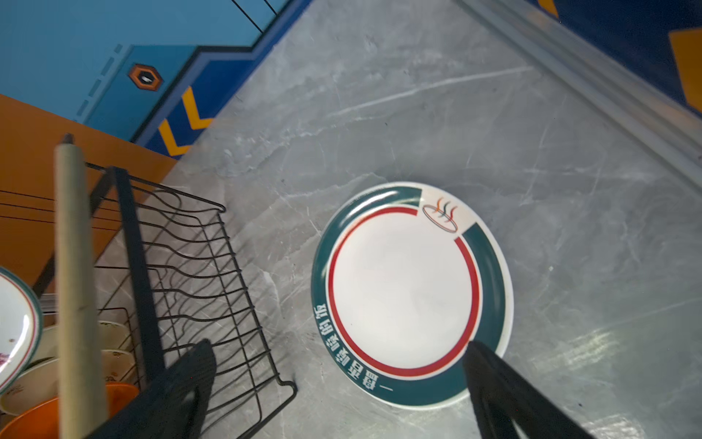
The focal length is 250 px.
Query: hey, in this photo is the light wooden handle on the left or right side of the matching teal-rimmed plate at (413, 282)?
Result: left
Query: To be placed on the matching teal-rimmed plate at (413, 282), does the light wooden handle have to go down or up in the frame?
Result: up
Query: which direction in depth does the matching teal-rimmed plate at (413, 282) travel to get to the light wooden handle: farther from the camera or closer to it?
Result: closer
